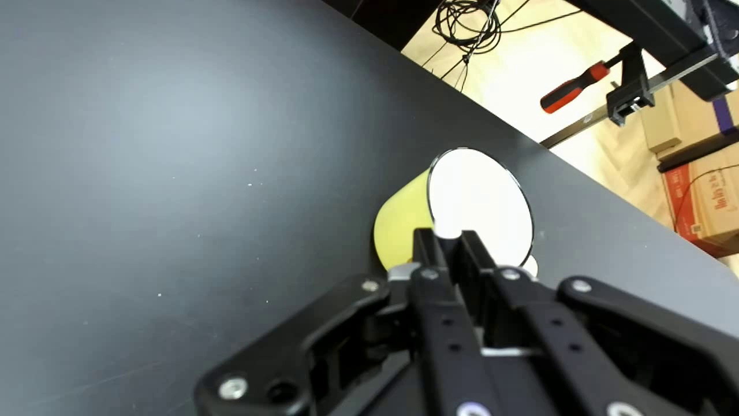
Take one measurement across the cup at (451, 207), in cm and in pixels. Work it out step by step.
Physical size ≈ 11.6 cm
Edge pixels: (379, 209), (529, 205)
Size in pixels = √((529 − 379)² + (209 − 205)²) = 150 px
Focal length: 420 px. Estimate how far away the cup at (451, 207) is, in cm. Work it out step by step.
Distance from the camera = focal length × physical size ÷ size in pixels = 420 × 11.6 ÷ 150 = 32.5 cm
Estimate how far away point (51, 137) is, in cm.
25.4
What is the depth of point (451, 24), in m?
1.40
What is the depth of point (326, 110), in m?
0.36
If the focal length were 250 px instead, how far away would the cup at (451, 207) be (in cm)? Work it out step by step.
Distance from the camera = focal length × physical size ÷ size in pixels = 250 × 11.6 ÷ 150 = 19.3 cm
